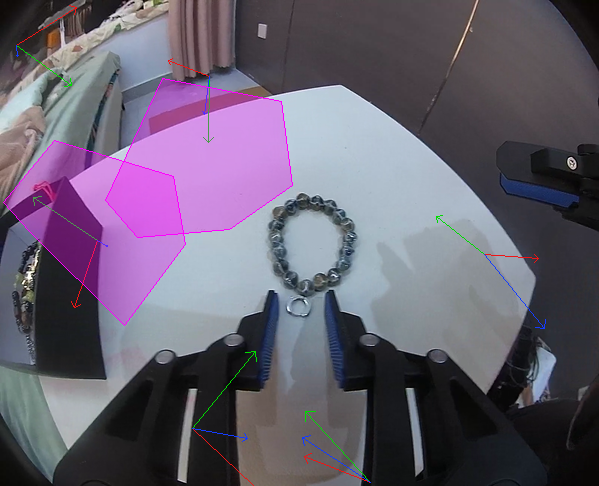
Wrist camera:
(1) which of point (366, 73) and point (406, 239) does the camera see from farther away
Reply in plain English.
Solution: Point (366, 73), it's more distant.
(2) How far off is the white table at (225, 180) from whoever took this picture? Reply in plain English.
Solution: Estimated at 0.168 metres.
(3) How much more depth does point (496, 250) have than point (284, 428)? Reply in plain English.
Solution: Point (496, 250) is 0.073 metres farther back.
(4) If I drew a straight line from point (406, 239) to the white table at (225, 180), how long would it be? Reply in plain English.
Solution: About 0.145 metres.
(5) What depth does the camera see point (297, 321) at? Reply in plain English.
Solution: I'd estimate 0.124 metres.
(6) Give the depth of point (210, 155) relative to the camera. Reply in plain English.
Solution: Maybe 0.181 metres.
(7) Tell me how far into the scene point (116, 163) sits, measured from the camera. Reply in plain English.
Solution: That's 0.167 metres.
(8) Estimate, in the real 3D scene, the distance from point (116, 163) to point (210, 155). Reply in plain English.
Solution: Around 0.108 metres.
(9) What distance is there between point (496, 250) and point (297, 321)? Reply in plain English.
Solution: Close to 0.201 metres.
